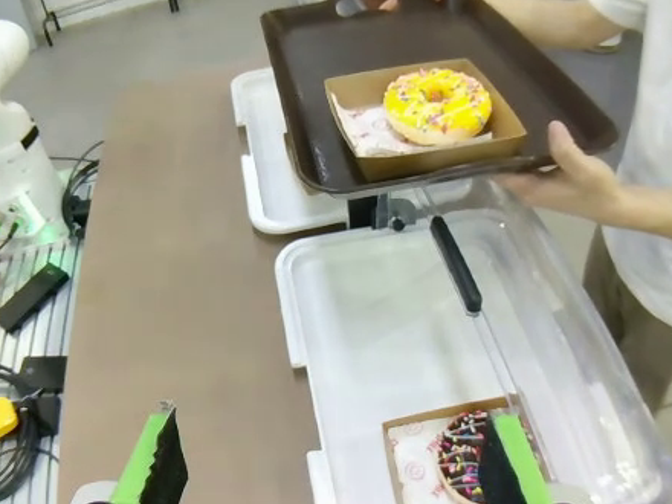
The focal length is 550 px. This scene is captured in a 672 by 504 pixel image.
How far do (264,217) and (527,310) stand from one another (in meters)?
0.347

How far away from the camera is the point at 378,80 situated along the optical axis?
0.568 m

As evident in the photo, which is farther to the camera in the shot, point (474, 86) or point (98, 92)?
point (98, 92)

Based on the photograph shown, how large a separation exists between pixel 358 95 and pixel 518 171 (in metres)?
0.189

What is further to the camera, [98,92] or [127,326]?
[98,92]

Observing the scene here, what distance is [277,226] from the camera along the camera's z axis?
0.697 m

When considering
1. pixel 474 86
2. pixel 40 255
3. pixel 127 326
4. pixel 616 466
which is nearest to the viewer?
pixel 616 466

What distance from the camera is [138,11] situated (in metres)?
3.698

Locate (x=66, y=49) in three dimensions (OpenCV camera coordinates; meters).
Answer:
(-1.854, -1.435, 3.365)

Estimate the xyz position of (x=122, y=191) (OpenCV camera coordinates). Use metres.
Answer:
(-0.333, -0.097, 0.821)

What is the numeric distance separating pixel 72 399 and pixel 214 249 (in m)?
0.266

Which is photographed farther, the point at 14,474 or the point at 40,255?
the point at 40,255

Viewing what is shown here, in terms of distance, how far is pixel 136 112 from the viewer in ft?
3.278

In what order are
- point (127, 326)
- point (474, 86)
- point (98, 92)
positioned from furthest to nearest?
point (98, 92), point (127, 326), point (474, 86)

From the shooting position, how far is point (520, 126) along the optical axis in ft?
1.643

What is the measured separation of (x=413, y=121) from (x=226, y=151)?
43.5 cm

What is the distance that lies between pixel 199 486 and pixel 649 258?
0.622m

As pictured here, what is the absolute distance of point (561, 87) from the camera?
0.539m

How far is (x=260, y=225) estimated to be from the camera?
27.65 inches

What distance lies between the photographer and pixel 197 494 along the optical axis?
0.486m

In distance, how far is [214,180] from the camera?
81.8 cm

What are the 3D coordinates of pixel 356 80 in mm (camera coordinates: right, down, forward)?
(23, -181, 564)

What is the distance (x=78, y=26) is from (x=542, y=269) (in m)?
4.145
